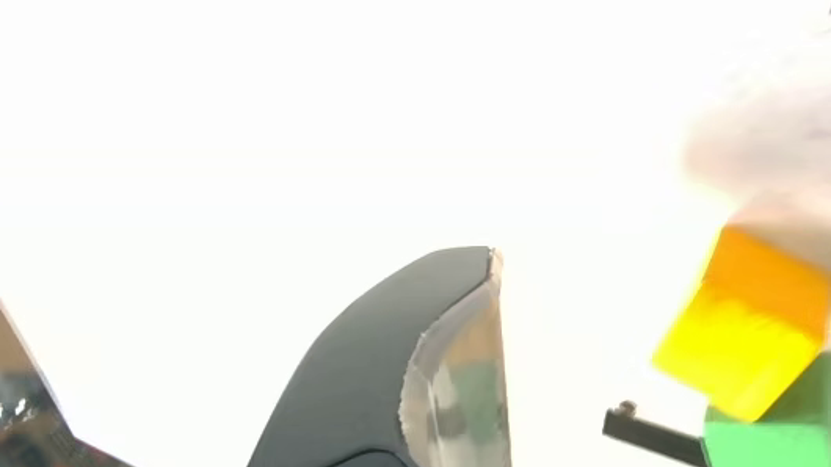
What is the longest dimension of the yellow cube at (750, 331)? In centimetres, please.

6 cm.

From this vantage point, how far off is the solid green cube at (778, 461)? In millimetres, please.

205 mm.

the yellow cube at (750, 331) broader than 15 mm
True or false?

True.

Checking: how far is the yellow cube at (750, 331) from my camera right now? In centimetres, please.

18 cm.

